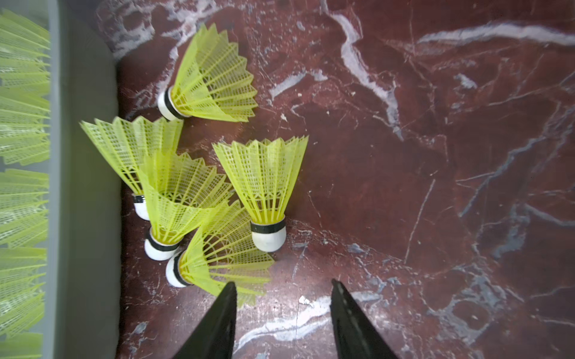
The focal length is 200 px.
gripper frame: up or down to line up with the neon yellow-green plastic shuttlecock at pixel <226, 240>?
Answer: down
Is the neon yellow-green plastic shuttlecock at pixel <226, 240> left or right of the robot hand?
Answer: left
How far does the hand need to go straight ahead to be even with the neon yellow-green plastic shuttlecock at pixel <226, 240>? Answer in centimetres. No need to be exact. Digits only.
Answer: 7
